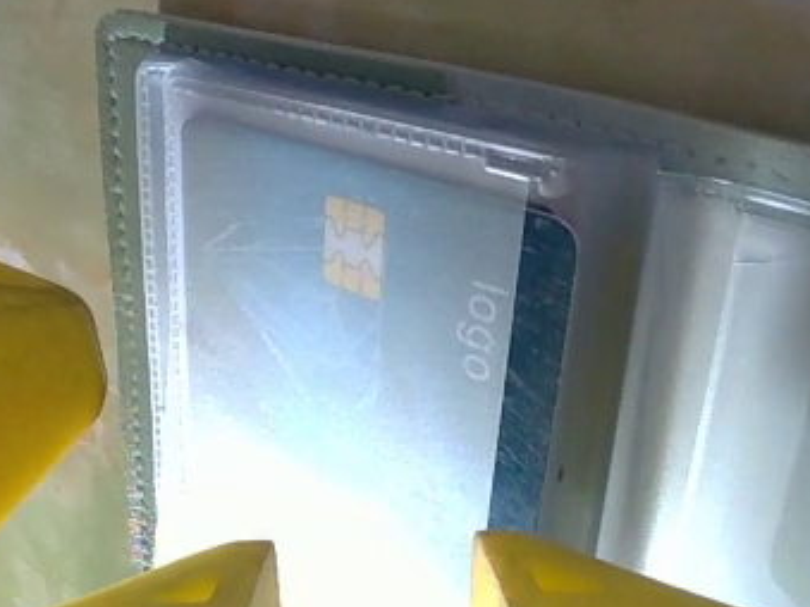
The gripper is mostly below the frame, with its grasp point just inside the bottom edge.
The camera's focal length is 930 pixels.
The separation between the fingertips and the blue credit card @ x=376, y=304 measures 1.1 inches.
